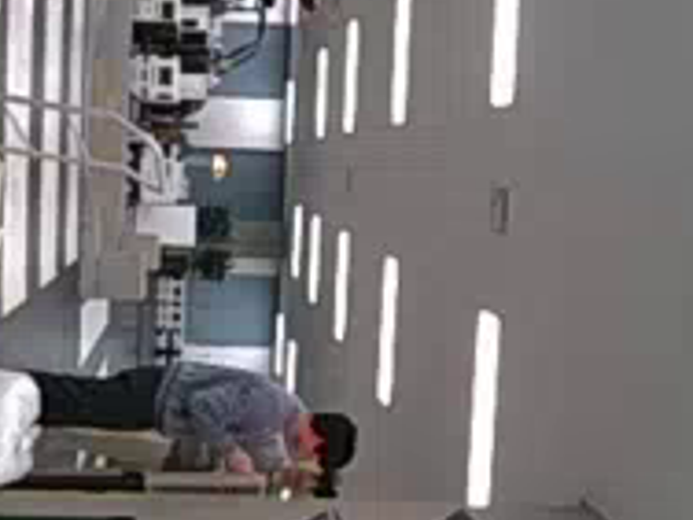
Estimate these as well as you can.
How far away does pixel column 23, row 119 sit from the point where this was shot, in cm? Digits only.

454.7

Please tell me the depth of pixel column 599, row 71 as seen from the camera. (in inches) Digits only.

141.4

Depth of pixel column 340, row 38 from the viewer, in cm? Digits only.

971.6

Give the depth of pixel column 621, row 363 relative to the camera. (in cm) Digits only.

336.1

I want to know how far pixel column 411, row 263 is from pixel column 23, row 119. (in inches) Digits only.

128.2

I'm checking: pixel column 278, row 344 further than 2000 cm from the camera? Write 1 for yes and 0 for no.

0

